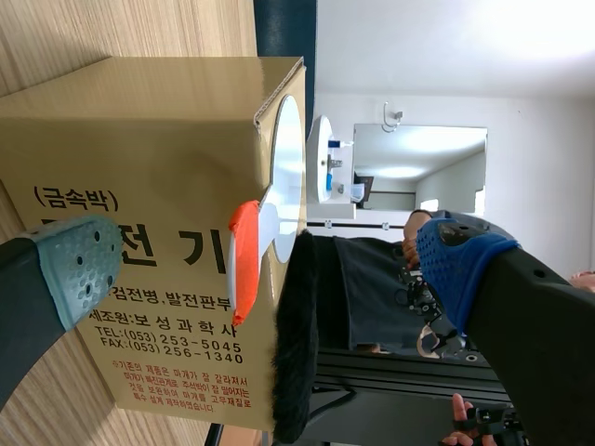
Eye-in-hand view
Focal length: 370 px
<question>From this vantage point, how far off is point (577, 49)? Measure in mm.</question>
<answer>1891 millimetres</answer>
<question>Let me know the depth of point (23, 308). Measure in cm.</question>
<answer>7.7 centimetres</answer>
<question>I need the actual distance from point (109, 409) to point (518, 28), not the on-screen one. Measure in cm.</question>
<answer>221.4 centimetres</answer>
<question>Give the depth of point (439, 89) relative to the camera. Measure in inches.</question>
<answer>96.3 inches</answer>
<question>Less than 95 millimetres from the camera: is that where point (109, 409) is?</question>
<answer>no</answer>
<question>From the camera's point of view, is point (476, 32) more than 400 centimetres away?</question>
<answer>no</answer>
